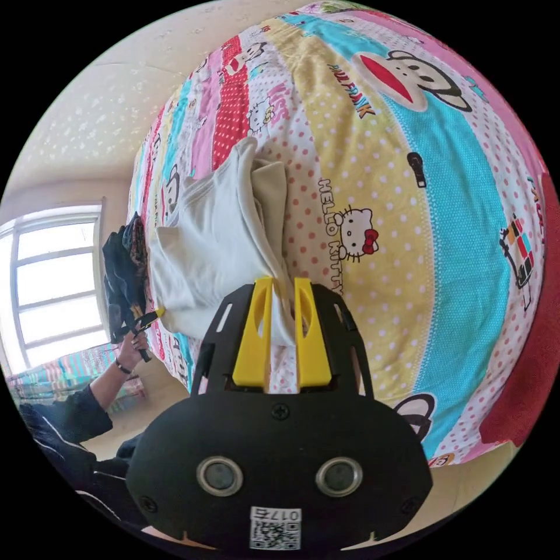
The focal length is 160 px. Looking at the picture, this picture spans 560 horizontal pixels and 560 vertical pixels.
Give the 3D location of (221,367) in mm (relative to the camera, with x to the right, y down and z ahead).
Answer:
(-25, 35, 63)

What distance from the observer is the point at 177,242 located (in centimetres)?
30.2

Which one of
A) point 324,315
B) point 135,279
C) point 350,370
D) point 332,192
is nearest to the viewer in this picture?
point 350,370

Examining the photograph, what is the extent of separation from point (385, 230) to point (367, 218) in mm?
24

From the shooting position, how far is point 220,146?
245 millimetres

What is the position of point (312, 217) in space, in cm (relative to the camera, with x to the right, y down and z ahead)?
(3.9, -8.3, 18.3)

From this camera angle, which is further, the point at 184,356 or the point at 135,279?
the point at 135,279

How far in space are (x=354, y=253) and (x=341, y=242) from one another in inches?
0.75

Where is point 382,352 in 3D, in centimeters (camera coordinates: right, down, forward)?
(12.1, 7.7, 16.1)

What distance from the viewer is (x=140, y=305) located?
71.4cm

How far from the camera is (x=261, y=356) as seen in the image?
68mm

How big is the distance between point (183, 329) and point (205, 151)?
0.444 meters

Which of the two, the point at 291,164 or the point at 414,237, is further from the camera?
the point at 291,164

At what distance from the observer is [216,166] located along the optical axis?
259 mm

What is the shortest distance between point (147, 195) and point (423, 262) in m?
0.986

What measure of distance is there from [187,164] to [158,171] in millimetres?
304

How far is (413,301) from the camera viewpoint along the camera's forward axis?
13.9cm

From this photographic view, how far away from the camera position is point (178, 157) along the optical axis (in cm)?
35.6

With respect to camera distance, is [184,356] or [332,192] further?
[184,356]

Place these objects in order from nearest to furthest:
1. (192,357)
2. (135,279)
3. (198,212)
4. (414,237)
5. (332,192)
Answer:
(414,237) < (332,192) < (198,212) < (192,357) < (135,279)

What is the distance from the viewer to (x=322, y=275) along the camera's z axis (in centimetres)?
19.1

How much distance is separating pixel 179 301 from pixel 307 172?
1.249ft
